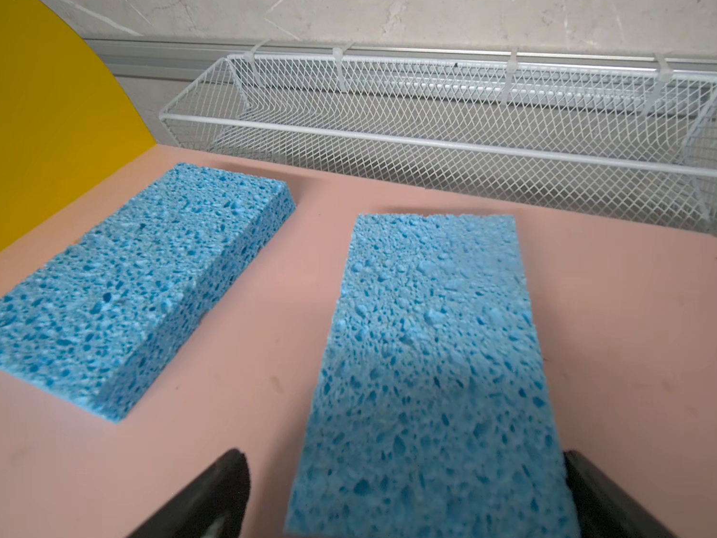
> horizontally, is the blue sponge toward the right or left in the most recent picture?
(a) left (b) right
a
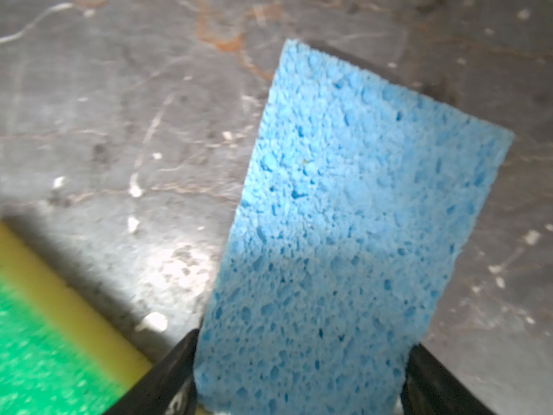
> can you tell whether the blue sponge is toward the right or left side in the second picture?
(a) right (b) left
a
